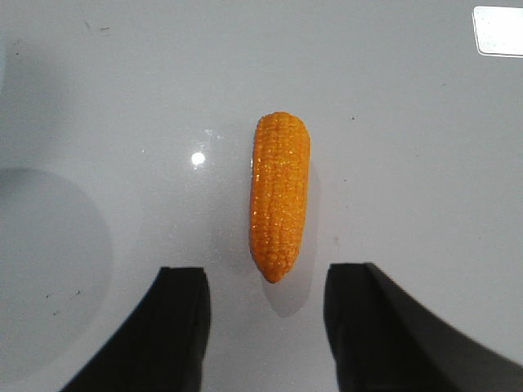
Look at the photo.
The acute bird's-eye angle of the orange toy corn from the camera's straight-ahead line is 8°.
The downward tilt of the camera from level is 64°.
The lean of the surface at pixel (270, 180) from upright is 85°.
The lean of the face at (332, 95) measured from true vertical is 90°.
